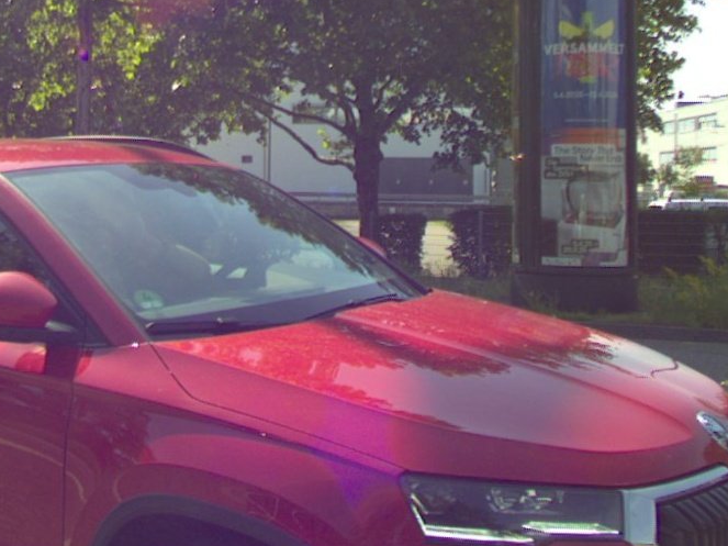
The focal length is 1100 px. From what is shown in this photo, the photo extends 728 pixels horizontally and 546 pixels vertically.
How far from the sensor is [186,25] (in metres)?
21.7

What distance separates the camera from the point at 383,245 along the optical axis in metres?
3.89

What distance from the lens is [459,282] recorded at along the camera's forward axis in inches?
148

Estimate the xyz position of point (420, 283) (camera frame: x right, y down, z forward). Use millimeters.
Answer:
(170, 30, 3821)

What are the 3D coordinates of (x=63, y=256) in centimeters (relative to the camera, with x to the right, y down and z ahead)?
(-107, -5, 381)

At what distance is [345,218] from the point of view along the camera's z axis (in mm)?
3934

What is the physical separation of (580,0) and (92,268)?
11347 mm

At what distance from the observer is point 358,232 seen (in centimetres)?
379

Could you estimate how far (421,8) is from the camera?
20680mm

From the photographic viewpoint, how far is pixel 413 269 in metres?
3.82

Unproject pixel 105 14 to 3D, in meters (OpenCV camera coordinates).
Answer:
(-4.46, -4.36, 18.42)

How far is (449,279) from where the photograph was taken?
3.82 metres

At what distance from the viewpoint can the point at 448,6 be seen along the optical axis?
20.0 meters
